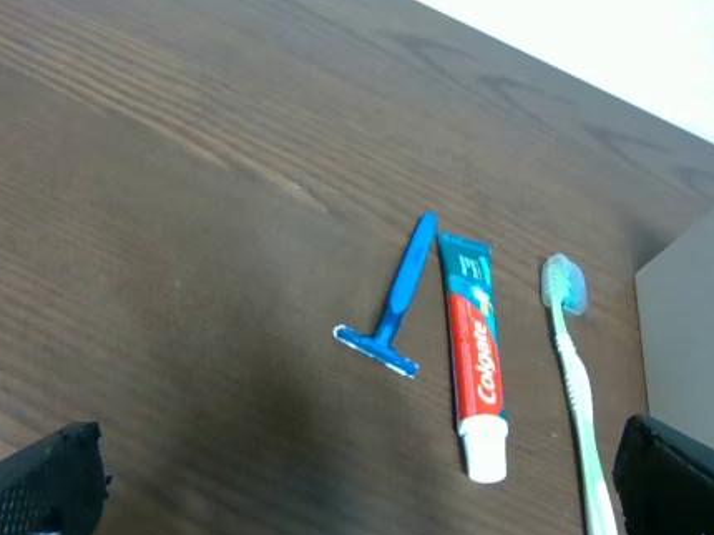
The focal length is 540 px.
Exchanging the blue razor at pixel (x=372, y=346) with the toothbrush at pixel (x=562, y=274), does the blue razor at pixel (x=372, y=346) travel toward the image's right or left side?
Right
A point one quarter of the way from the toothbrush at pixel (x=562, y=274) toward the blue razor at pixel (x=372, y=346) lies on which side of the toothbrush at pixel (x=562, y=274), right or left?
Left
Would a gripper entering from the left border of the photo reach the toothpaste tube at pixel (x=465, y=255) sooner than one entering from the right border?
No
Scanning the photo from top to bottom, which of the blue razor at pixel (x=372, y=346) or the toothpaste tube at pixel (x=465, y=255) would you reach first?
The toothpaste tube
